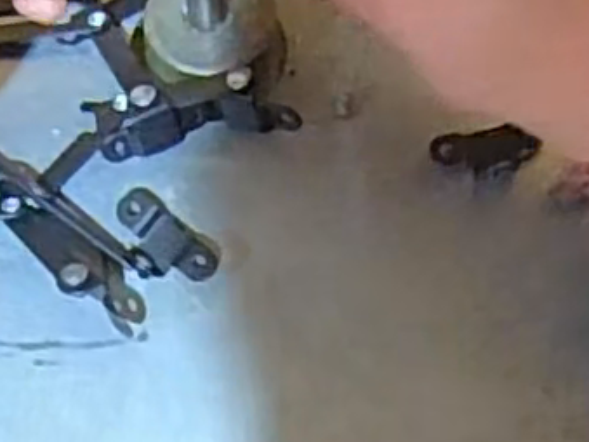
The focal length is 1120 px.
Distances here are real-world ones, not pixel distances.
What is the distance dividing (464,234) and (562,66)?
8.5 centimetres

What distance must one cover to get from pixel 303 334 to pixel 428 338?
0.035 m

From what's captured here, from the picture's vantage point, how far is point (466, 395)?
1.022ft

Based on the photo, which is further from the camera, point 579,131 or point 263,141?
point 263,141

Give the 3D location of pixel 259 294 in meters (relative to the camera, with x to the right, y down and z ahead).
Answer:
(-0.010, 0.021, 0.320)

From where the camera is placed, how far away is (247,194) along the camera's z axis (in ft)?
1.096

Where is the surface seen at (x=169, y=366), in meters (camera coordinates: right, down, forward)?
(-0.035, 0.040, 0.311)

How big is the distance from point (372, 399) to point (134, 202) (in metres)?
0.088

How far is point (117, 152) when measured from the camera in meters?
0.332

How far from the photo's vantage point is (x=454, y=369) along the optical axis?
314 mm

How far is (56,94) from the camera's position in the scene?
343mm

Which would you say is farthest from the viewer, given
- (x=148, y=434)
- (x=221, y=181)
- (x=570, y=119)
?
(x=221, y=181)

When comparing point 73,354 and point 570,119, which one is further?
point 73,354

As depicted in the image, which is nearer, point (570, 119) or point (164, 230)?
point (570, 119)

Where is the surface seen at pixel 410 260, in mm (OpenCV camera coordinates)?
(33, 11, 327)

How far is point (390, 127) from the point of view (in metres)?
0.342

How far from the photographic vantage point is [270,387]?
12.16 inches

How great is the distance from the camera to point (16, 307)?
31.5 centimetres

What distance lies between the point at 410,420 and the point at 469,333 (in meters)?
0.030

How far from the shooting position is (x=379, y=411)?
1.009ft

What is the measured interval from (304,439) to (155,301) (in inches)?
2.24

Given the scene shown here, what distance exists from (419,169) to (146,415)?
0.108m

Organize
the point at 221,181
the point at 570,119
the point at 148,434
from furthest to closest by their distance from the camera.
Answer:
the point at 221,181 → the point at 148,434 → the point at 570,119
